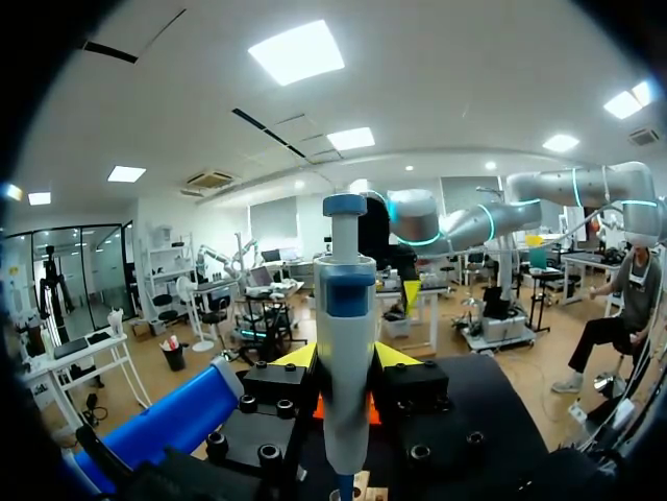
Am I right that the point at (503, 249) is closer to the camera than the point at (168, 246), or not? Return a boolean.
true

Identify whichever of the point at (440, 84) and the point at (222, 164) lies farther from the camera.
point at (222, 164)

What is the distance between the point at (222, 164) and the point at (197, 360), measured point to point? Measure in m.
2.86

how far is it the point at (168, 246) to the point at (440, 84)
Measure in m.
5.08

